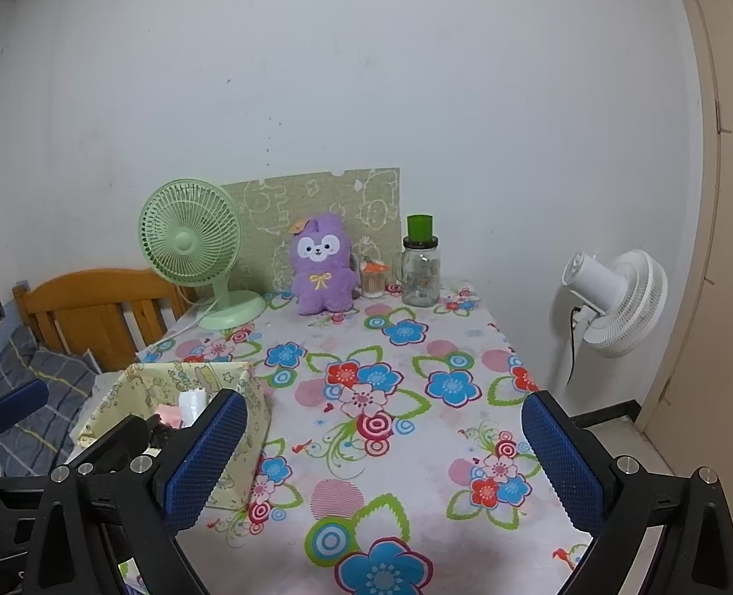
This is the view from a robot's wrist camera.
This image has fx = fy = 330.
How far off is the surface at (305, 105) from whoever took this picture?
Approx. 66 cm
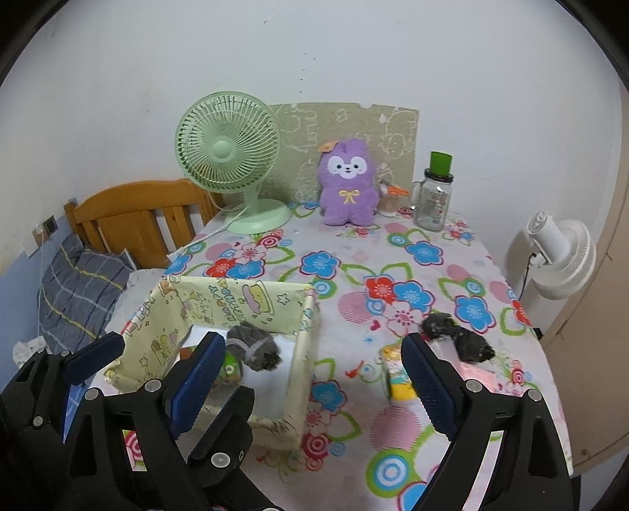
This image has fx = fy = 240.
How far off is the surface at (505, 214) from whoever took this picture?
Approx. 60 cm
